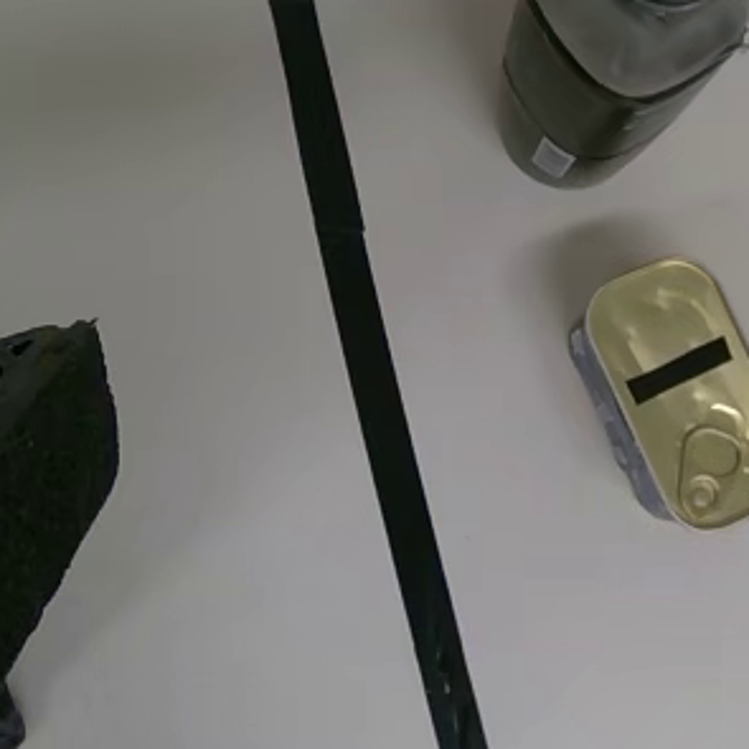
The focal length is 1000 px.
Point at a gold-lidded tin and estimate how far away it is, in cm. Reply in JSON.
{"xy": [689, 394], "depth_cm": 37.7}
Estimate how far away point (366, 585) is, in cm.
38.6
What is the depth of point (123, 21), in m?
0.419
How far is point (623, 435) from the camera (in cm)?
38.8
